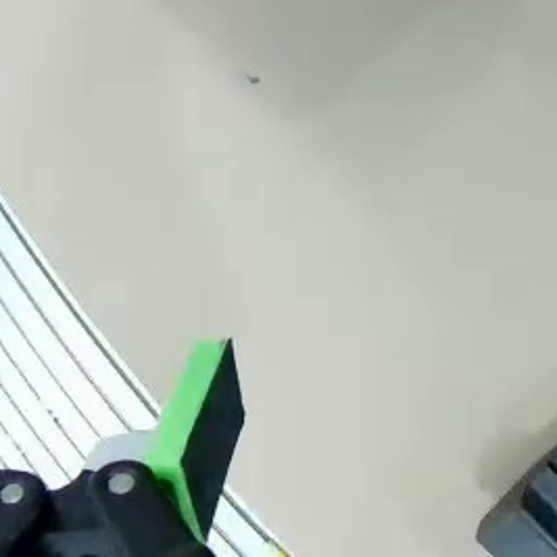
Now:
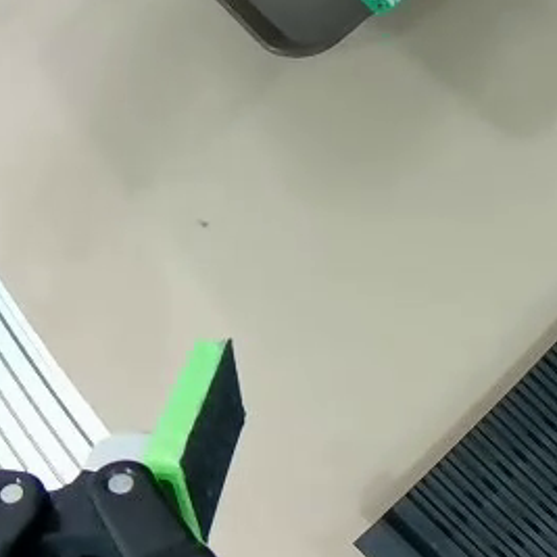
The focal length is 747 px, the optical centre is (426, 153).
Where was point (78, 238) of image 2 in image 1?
[82, 107]
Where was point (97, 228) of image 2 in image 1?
[107, 92]
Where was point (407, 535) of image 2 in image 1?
[542, 515]
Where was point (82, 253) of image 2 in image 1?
[88, 127]
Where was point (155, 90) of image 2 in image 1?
out of view
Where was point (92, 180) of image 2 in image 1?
[100, 27]
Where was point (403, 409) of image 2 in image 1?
[541, 342]
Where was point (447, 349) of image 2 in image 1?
out of view
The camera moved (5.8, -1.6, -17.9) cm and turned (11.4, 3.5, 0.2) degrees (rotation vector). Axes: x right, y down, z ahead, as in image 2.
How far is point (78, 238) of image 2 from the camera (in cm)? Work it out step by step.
Match in image 1: (82, 107)
Lens distortion: too large to triangulate
Depth by eye ≈ 62.0 cm
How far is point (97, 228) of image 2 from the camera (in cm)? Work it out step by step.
Match in image 1: (107, 92)
Lens distortion: too large to triangulate
Depth by eye ≈ 62.2 cm
